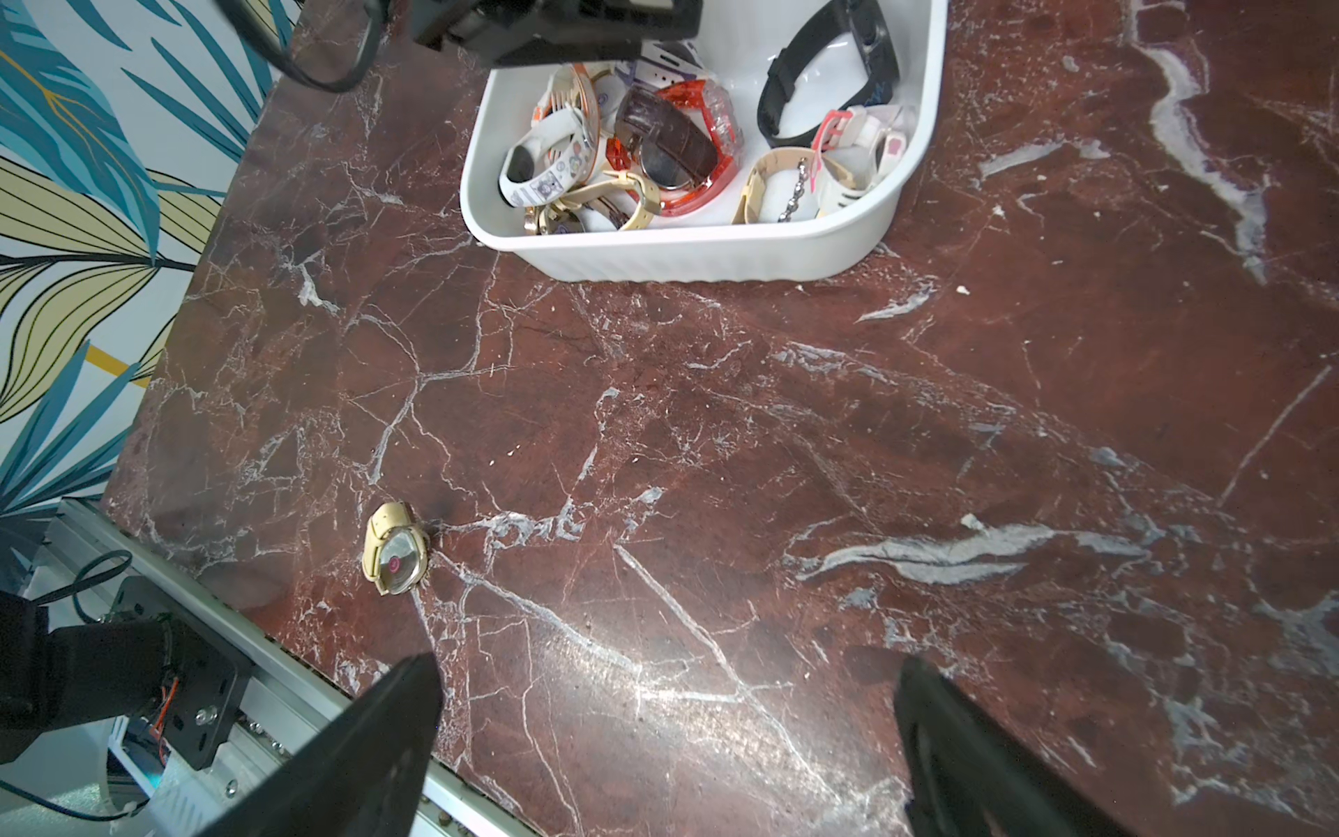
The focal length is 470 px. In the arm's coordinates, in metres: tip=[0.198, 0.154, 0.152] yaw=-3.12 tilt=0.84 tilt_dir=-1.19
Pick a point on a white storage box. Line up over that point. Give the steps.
White storage box: at (681, 251)
Where the gripper would land: (770, 618)
Offset right in the image ~ -0.023 m
Offset up in the image ~ 0.157 m
Image right, in the arm's axes = (cos(yaw), sin(yaw)) = (cos(-3.12), sin(-3.12)) = (-1.000, -0.022)
Image up, in the arm's axes = (-sin(yaw), cos(yaw)) = (0.022, -1.000)
Move = offset right * image right + offset up * image up = -0.023 * (-1.000, -0.022) + 0.157 * (0.022, -1.000) = (0.026, -0.156) m
Target = tip + move = (0.198, 0.154) + (0.026, -0.156) = (0.224, -0.002) m
Distance to move = sqrt(0.026**2 + (-0.156)**2) = 0.158 m
Lined up already (within 0.02 m)? 0.158 >= 0.02, so no
